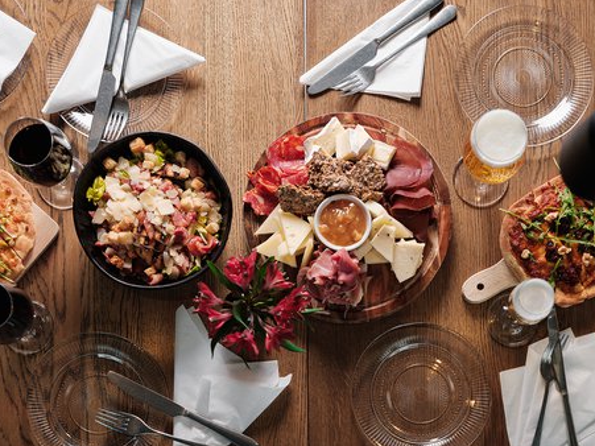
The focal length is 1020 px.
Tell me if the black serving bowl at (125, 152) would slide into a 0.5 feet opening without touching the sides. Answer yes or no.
no
